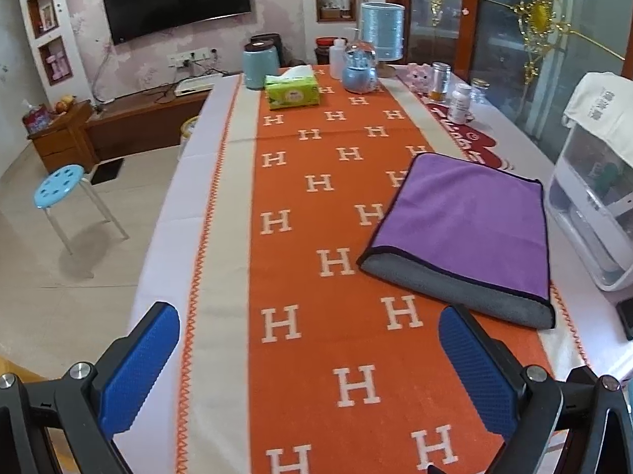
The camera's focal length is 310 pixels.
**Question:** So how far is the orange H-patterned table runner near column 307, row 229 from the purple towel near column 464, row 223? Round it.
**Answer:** Roughly 10 inches.

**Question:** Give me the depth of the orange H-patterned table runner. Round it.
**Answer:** Roughly 19 inches.

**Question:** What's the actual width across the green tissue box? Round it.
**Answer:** Roughly 5 inches.

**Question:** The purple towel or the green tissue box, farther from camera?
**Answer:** The green tissue box.

